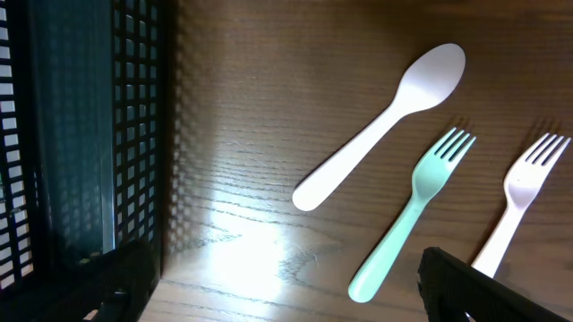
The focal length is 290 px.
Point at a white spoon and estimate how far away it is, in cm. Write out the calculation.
Position in the image: (431, 79)
Endpoints: (300, 209), (461, 49)
Size in pixels = sqrt((461 - 300)**2 + (209 - 49)**2) = 227 px
Physical size ~ 16.2 cm
Depth = focal length * physical size / size in pixels = 290 * 16.2 / 227 = 20.7 cm
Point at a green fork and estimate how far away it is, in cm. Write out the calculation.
Position in the image: (440, 160)
Endpoints: (351, 298), (459, 132)
Size in pixels = sqrt((459 - 351)**2 + (298 - 132)**2) = 198 px
Physical size ~ 16.0 cm
Depth = focal length * physical size / size in pixels = 290 * 16.0 / 198 = 23.4 cm
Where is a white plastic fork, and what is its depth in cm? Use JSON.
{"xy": [532, 166], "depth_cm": 20.9}
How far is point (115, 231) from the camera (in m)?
0.170
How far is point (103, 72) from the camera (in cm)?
14.3
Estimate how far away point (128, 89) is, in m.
0.165
